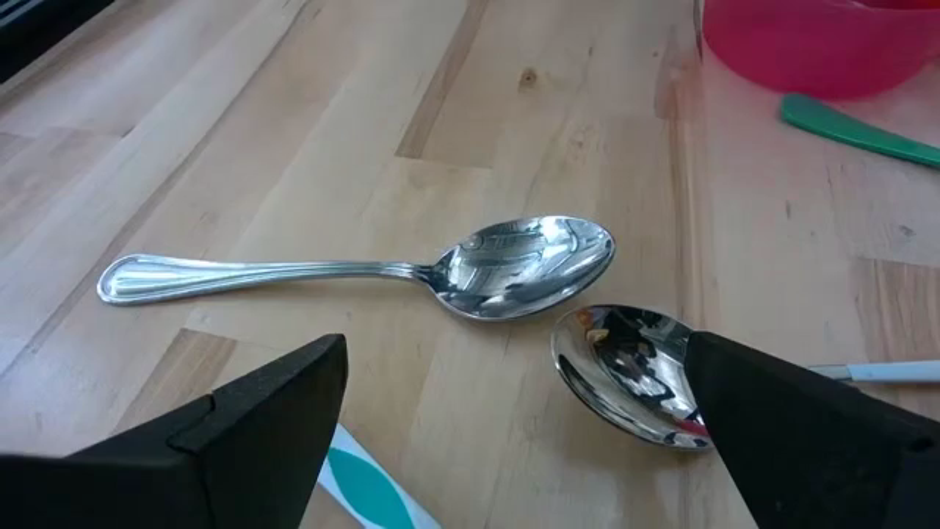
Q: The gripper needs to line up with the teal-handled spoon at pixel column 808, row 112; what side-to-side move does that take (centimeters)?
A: Estimate: 13.6 cm to the right.
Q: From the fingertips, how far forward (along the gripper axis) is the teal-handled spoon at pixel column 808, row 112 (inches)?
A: The teal-handled spoon at pixel column 808, row 112 is 4.8 in ahead.
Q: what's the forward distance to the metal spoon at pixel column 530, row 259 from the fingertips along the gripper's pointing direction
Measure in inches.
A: 1.9 in along the approach axis.
